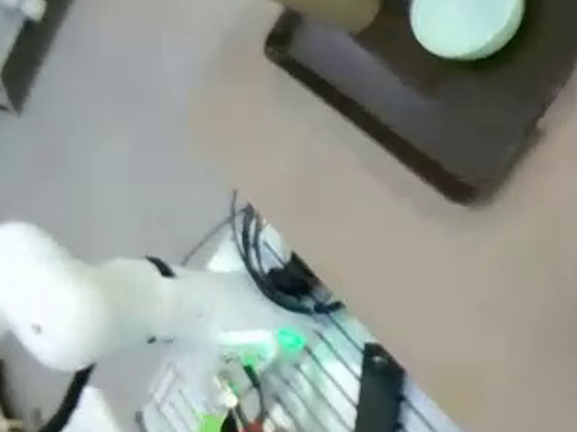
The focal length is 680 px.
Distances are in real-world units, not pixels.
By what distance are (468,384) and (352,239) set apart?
0.21m

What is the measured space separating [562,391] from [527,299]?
0.09 meters

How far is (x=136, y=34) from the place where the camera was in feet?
10.43

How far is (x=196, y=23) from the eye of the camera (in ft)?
9.23

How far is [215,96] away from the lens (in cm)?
94.7

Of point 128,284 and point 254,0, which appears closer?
point 128,284

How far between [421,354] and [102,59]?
310.8 centimetres

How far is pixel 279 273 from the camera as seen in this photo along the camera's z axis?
948 mm

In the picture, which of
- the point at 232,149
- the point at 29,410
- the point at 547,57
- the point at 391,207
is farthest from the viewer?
the point at 29,410

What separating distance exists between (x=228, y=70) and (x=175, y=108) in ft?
6.19

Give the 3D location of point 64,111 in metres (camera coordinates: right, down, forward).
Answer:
(-1.234, -0.568, 3.589)

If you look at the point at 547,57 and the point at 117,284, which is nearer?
the point at 547,57

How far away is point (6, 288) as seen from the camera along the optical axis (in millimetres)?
704

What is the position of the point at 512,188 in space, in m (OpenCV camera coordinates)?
(0.203, -0.026, 0.598)

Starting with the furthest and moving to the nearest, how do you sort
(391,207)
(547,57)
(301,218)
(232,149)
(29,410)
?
(29,410)
(232,149)
(301,218)
(391,207)
(547,57)

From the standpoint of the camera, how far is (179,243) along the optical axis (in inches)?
100.03

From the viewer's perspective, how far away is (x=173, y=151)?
2704mm

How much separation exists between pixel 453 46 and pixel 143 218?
7.480 ft

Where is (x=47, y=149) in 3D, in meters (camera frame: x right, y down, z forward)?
(-1.348, -0.374, 3.648)

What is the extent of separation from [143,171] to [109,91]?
646 mm

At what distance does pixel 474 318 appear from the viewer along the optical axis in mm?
602

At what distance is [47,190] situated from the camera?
138.91 inches

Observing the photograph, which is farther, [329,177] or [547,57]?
[329,177]
